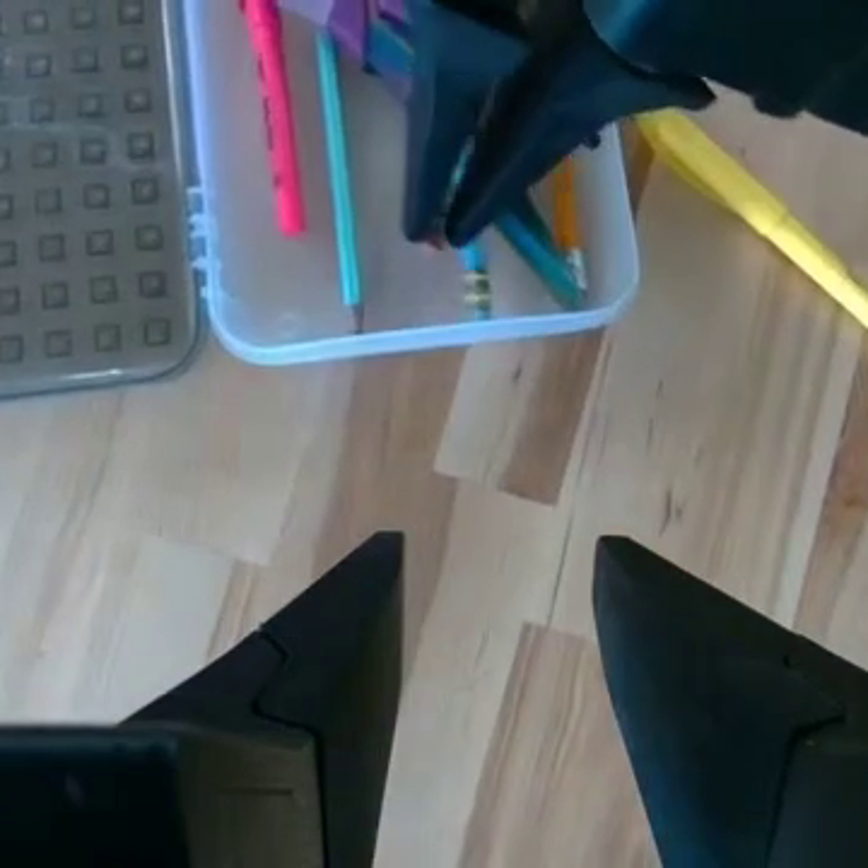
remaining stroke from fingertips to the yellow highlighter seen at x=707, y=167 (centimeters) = 18
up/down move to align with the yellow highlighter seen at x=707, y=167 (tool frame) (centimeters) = up 5
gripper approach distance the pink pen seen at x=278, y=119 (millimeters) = 191
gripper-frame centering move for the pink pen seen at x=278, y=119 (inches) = left 3; up 3
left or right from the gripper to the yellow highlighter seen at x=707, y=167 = right
